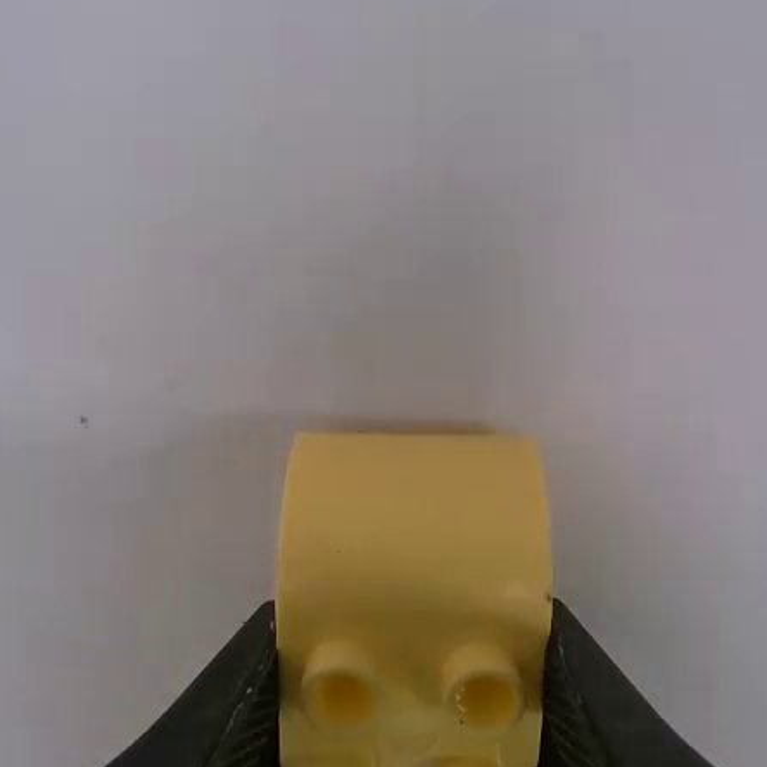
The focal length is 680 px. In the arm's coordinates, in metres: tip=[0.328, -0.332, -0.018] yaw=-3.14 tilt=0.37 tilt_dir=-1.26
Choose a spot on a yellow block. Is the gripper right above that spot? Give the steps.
Yellow block: at (415, 526)
Where the gripper would land: (403, 638)
Error right in the image ≈ 0.003 m
Error up in the image ≈ 0.020 m
Image right, in the arm's axes = (cos(yaw), sin(yaw)) = (cos(-3.14), sin(-3.14)) = (-1.000, -0.002)
Image up, in the arm's axes = (-sin(yaw), cos(yaw)) = (0.002, -1.000)
Move = error right × image right + error up × image up = 0.003 × (-1.000, -0.002) + 0.020 × (0.002, -1.000) = (-0.003, -0.020) m
Target = tip + move = (0.328, -0.332) + (-0.003, -0.020) = (0.325, -0.352) m
Length of the move = √((-0.003)² + (-0.020)²) = 0.02022 m
Lined up (within 0.02 m)? 0.02022 ≥ 0.02, so no
